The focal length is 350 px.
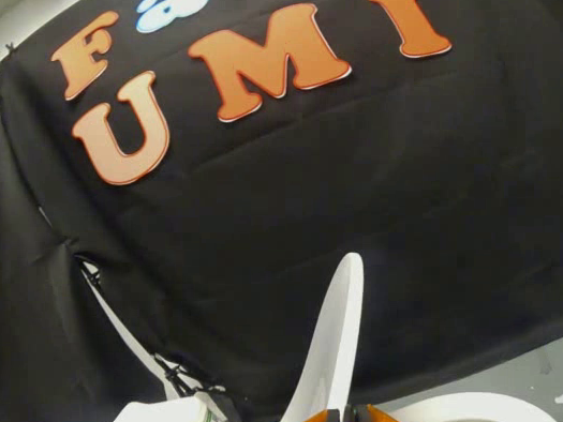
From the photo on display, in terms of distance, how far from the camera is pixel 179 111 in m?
0.967

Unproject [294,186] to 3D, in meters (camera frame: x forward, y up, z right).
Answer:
(0.967, 0.077, 0.033)

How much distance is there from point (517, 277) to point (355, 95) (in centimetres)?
80.0

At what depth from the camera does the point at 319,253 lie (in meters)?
0.990

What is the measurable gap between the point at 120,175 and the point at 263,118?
48.4cm

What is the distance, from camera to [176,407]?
21.16 inches

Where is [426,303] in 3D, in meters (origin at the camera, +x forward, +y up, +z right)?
(0.956, -0.314, 0.433)

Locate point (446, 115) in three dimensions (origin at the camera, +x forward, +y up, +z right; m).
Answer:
(0.868, 0.325, 0.434)

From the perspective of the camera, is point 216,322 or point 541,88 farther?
point 216,322

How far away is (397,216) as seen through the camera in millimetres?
935

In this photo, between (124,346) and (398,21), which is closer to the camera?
(398,21)

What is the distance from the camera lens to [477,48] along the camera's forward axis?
83.1cm

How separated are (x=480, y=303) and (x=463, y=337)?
0.147 meters

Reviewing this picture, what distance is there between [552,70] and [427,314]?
101.5cm

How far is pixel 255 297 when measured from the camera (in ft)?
3.455

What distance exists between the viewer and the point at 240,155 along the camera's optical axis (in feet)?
3.176

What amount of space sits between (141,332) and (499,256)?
4.230ft

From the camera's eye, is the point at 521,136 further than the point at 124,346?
No

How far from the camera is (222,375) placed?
1183 mm

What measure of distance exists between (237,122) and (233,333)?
0.759m

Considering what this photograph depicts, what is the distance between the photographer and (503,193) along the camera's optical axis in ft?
2.872
